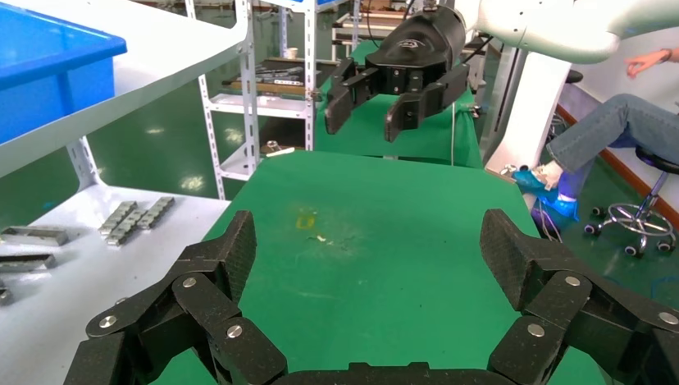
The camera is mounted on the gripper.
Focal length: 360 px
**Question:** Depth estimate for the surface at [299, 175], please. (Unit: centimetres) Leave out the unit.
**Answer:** 69.5

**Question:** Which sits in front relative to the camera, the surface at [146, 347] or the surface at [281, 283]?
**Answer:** surface at [146, 347]

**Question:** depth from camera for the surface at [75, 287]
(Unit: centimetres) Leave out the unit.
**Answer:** 52.5

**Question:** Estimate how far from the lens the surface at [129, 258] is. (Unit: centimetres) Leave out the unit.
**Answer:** 58.4

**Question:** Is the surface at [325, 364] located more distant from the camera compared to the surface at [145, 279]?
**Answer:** No.

